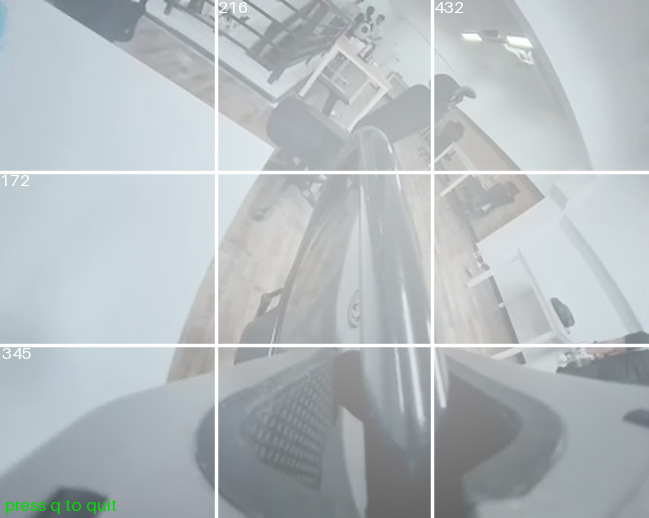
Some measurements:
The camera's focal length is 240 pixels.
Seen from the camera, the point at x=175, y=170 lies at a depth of 0.29 metres.
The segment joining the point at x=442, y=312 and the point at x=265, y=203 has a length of 1.67 metres.
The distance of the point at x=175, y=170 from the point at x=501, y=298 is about 3.89 metres.
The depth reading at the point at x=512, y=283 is 2.84 metres.
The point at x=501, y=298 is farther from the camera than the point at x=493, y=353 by 0.82 metres.
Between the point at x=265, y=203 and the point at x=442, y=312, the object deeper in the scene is the point at x=442, y=312.
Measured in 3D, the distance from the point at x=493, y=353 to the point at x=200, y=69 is 3.92 metres.
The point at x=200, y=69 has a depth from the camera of 1.68 metres.
